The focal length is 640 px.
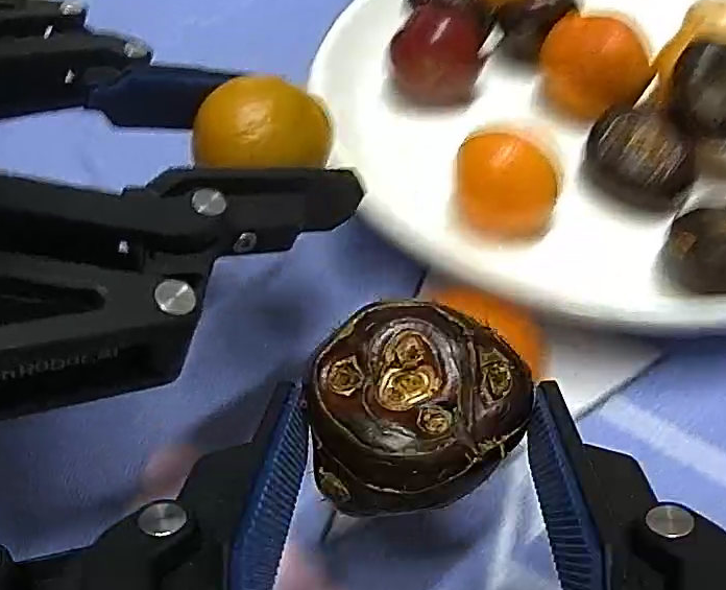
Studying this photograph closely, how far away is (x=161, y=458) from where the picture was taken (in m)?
0.190

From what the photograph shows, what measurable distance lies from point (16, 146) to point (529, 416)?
0.314 metres

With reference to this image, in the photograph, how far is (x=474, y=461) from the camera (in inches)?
4.22

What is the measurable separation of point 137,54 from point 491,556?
159mm

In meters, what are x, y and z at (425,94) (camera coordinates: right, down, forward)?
(0.025, -0.081, 0.251)

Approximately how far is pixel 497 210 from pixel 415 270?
38 mm

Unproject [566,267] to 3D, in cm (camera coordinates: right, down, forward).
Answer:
(6.7, -0.8, 20.4)

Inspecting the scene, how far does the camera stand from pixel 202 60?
1.091 ft

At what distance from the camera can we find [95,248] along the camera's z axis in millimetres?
108

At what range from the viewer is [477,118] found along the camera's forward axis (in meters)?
0.256

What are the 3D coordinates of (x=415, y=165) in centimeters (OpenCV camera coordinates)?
(2.0, -5.0, 24.4)

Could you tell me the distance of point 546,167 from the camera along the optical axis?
0.194m

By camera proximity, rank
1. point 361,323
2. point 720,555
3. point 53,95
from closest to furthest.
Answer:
point 720,555, point 361,323, point 53,95

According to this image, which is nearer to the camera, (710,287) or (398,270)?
(710,287)

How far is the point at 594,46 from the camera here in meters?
0.219

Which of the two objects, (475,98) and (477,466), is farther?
(475,98)

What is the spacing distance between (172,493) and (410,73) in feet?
0.586

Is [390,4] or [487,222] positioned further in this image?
[390,4]

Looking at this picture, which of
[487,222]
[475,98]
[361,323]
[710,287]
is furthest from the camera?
[475,98]

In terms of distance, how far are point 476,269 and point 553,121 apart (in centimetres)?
10.8

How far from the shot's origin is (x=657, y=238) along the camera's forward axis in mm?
204

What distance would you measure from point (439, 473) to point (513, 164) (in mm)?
118

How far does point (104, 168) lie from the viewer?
0.932 feet
